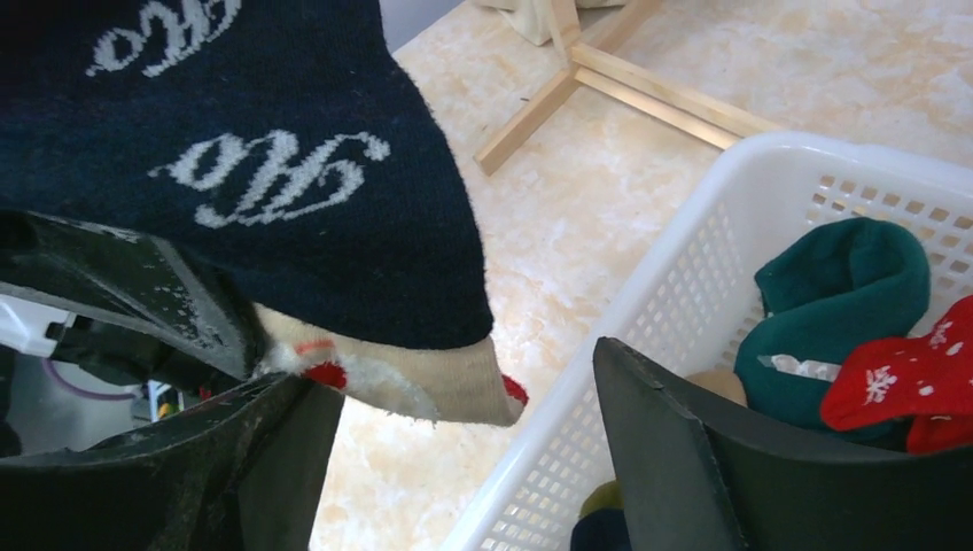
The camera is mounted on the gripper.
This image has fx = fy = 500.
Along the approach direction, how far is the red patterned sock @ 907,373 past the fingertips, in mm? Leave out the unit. 25
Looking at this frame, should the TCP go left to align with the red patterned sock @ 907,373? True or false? false
